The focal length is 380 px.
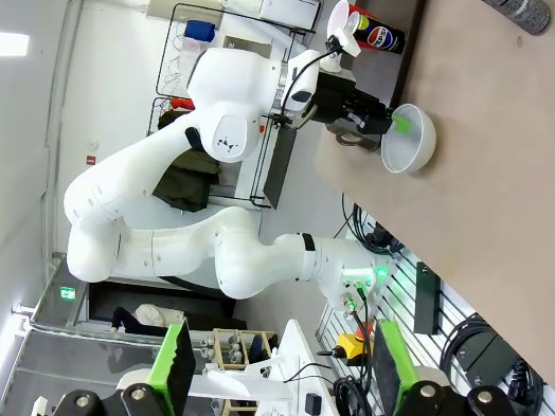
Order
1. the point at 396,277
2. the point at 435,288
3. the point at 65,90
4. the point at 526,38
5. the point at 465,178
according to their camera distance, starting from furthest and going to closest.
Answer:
1. the point at 65,90
2. the point at 396,277
3. the point at 435,288
4. the point at 465,178
5. the point at 526,38

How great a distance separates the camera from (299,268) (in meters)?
0.885

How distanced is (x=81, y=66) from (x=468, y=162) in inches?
160.97

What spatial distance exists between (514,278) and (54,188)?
14.938ft

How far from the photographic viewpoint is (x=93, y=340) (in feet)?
10.636

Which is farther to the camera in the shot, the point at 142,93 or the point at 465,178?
the point at 142,93

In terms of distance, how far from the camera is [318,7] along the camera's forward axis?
11.112 feet

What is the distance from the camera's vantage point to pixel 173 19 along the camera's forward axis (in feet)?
11.253

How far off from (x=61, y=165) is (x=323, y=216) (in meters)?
2.980

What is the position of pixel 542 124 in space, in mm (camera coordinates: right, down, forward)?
(319, -104, 378)

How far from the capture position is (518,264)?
39.6cm

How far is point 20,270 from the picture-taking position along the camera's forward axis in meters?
3.166

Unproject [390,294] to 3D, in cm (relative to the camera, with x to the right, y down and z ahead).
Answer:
(26.9, 20.5, 87.0)

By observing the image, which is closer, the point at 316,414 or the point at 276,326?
the point at 316,414

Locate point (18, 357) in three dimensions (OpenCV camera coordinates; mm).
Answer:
(-2345, 1327, 2726)

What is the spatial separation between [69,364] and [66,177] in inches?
82.63

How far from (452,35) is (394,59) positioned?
0.167 meters

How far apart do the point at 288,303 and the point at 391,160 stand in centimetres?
300.3

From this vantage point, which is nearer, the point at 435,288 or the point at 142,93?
the point at 435,288

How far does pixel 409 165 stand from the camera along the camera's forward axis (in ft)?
1.878

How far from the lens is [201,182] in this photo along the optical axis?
414.1 cm

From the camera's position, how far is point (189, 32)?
3.399 meters

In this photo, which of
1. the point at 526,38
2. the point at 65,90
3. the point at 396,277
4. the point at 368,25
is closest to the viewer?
the point at 526,38
